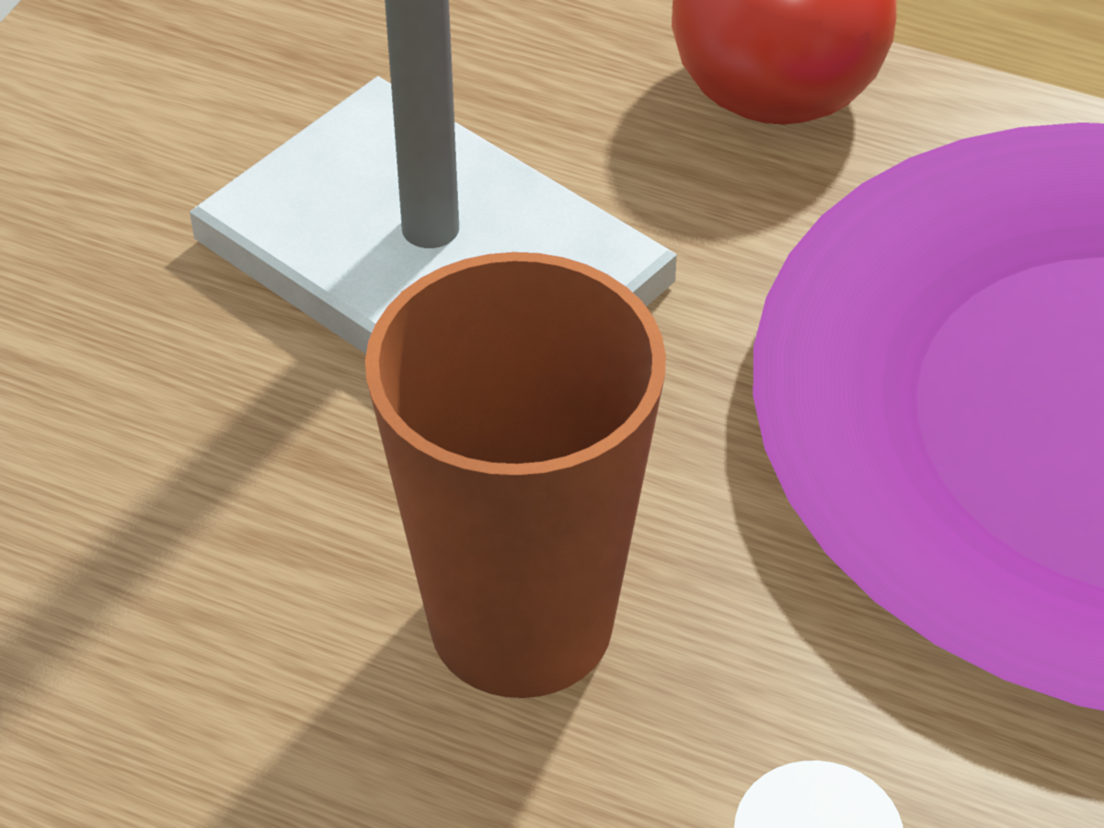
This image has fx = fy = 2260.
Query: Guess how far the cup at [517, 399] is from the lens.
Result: 0.551 m
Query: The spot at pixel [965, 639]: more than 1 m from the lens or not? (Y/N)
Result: N
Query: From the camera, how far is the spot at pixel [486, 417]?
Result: 0.553 m
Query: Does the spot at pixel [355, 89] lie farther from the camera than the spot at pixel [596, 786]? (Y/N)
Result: Y
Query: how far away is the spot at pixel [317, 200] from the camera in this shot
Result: 0.656 m
